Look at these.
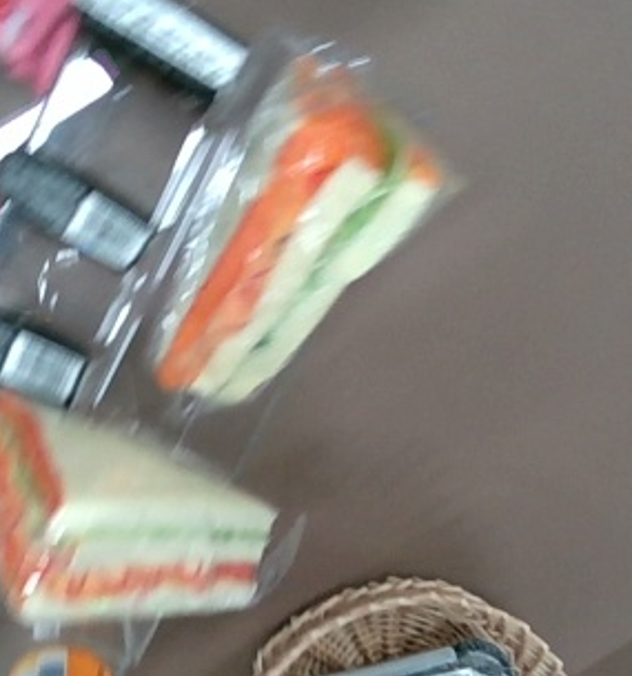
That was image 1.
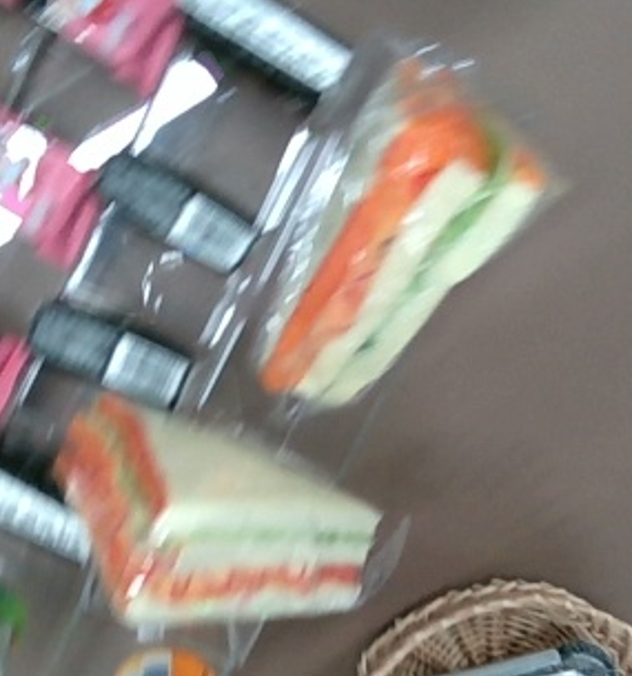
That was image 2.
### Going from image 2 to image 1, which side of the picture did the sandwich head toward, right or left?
left

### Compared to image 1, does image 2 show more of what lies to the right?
no

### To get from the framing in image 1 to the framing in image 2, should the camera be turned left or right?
left

